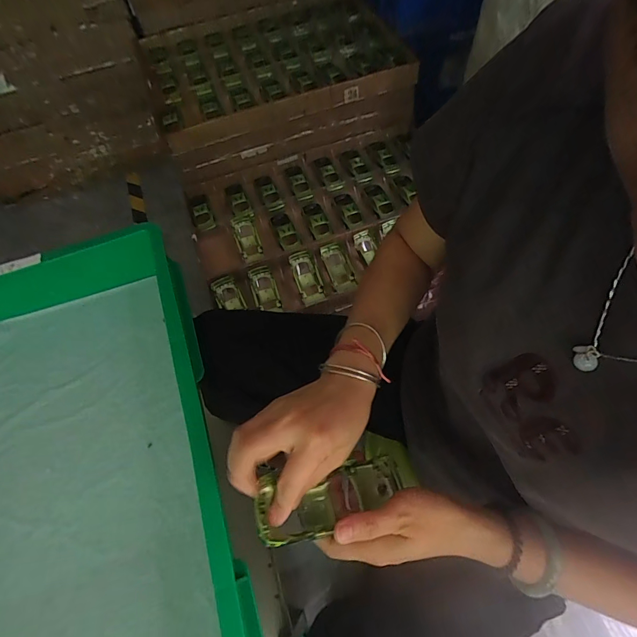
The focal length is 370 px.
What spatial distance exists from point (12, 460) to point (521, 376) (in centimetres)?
49.1

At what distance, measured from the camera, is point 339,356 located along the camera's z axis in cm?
33.9

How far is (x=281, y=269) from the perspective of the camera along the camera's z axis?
0.820m

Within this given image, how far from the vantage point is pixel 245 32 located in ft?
3.451

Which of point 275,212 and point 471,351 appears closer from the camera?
point 471,351

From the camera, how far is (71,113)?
1.195m

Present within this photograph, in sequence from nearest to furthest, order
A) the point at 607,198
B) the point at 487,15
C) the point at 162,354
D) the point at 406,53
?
the point at 607,198 → the point at 162,354 → the point at 487,15 → the point at 406,53

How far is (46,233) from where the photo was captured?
4.129 ft

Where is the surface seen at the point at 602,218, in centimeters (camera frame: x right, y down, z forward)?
(15.1, -5.3, 19.8)

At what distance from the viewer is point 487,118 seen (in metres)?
0.247

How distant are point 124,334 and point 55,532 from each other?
210 mm

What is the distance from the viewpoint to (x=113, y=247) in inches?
17.22

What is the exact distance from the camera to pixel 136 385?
1.397 feet

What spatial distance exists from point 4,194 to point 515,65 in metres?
1.663

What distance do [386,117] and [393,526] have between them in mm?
950

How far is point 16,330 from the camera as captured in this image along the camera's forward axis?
1.513 feet

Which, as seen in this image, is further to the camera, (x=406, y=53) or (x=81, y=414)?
(x=406, y=53)

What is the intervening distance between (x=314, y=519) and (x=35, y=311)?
427 millimetres

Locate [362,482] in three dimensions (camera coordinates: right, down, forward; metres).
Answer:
(0.041, 0.150, 0.341)

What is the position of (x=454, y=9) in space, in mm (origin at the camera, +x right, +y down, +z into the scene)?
(335, -762, 920)

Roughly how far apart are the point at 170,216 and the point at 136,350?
948 mm

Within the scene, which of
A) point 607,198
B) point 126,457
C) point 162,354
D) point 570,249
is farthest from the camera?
point 162,354

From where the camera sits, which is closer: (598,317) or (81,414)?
(598,317)
